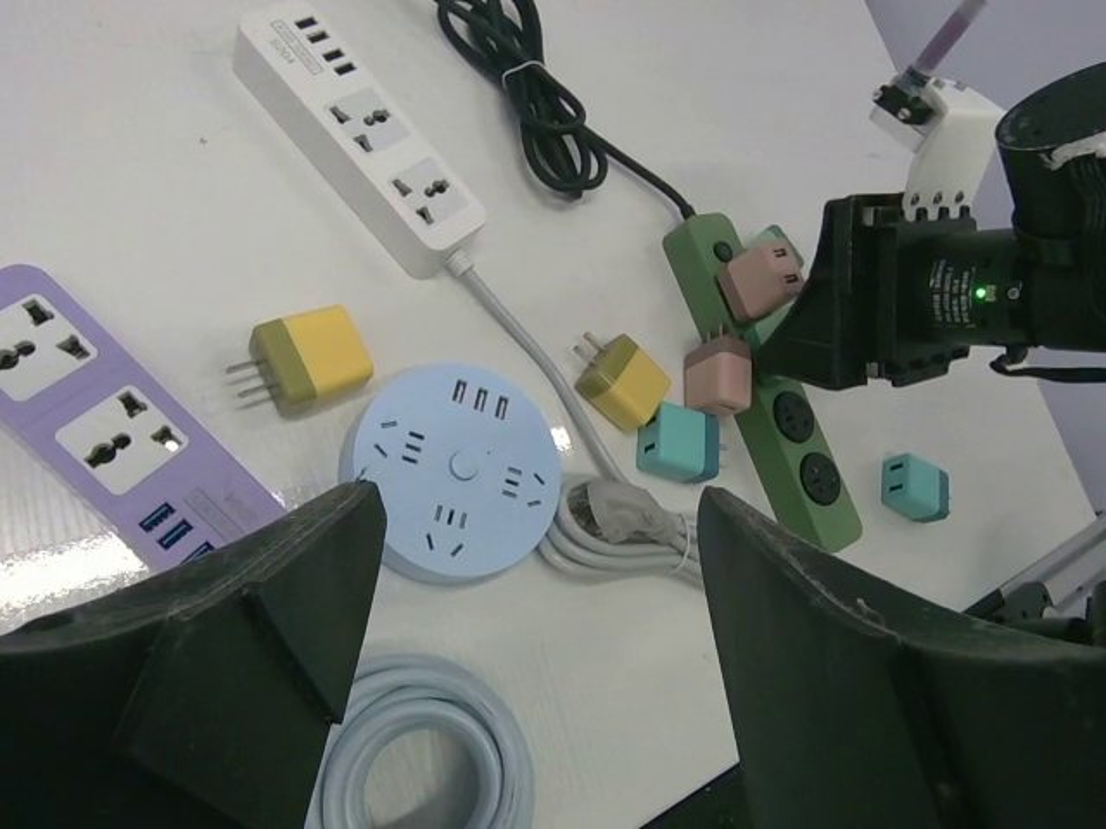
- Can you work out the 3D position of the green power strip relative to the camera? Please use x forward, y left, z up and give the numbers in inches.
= [17.5, -6.0, -1.0]
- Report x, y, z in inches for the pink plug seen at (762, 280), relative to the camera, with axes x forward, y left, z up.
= [16.7, -5.0, 3.5]
